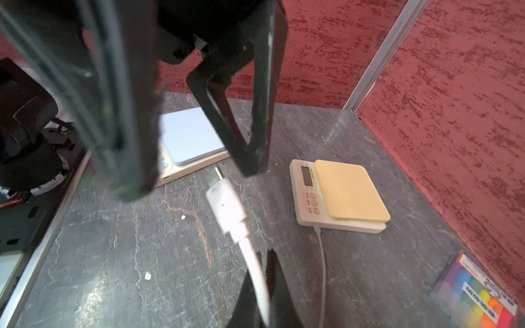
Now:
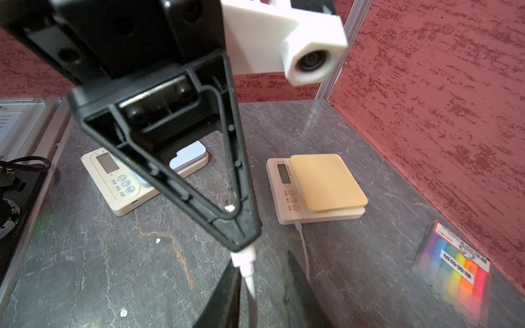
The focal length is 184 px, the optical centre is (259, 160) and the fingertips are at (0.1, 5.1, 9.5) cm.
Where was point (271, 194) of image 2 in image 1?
[292, 194]
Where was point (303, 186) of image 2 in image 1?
[325, 191]
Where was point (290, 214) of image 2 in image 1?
[309, 216]
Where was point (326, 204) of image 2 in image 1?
[346, 212]
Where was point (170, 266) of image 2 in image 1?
[192, 243]
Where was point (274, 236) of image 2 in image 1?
[291, 234]
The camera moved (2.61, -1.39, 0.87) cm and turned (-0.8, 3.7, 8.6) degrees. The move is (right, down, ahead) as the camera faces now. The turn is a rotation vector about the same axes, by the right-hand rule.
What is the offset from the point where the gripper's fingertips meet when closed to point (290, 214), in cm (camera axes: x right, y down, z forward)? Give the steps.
Same point in image 1: (309, 216)
Lens distortion: small
With the camera's turn undone = (309, 216) rotated by (0.8, -3.7, -8.6) degrees = (304, 205)
Parallax in x = 304 - 290 = 14 px
Pixels from centre = 304 - 259 = 45 px
Depth = (focal length · move right - pixels from centre · move ahead) / parallax = (184 · 2.61 - 45 · 0.87) / 14 = (480.24 - 39.15) / 14 = 441.09 / 14 = 31.5 cm
Right of the camera ≈ 5.3 cm
Down from the camera ≈ 8.6 cm
From the fingertips = (right, down, depth) - fingertips = (5.3, 8.6, 31.5) - (0.1, 5.1, 9.5) = (5.2, 3.5, 22.0) cm
Would closing now pinch that exact spot? no
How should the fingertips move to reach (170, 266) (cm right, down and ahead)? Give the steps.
Same point in image 1: (192, 243)
Lens distortion: small
With the camera's turn undone = (192, 243) rotated by (0.8, -3.7, -8.6) degrees = (192, 252)
Parallax in x = 192 - 170 = 22 px
Pixels from centre = 192 - 259 = -67 px
Depth = (focal length · move right - pixels from centre · move ahead) / parallax = (184 · 2.61 - (-67) · 0.87) / 22 = (480.24 - (-58.29)) / 22 = 538.53 / 22 = 24.5 cm
Right of the camera ≈ -11.8 cm
Down from the camera ≈ 13.2 cm
From the fingertips = (right, down, depth) - fingertips = (-11.8, 13.2, 24.5) - (0.1, 5.1, 9.5) = (-11.9, 8.1, 15.0) cm
Would closing now pinch that exact spot? no
